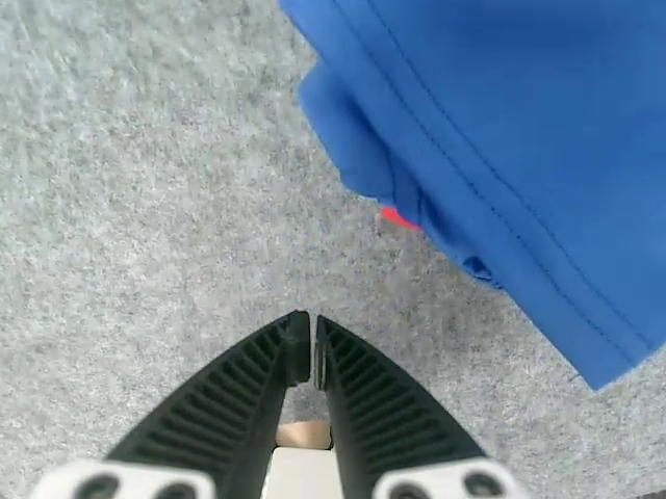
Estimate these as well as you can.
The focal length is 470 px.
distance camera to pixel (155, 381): 0.259 meters
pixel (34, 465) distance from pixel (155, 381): 0.110 meters
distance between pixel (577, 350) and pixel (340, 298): 0.119 meters
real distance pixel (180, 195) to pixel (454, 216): 0.132 meters
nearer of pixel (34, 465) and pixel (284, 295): pixel (284, 295)
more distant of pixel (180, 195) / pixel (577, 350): pixel (180, 195)
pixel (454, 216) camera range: 0.135 meters
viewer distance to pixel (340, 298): 0.233 meters
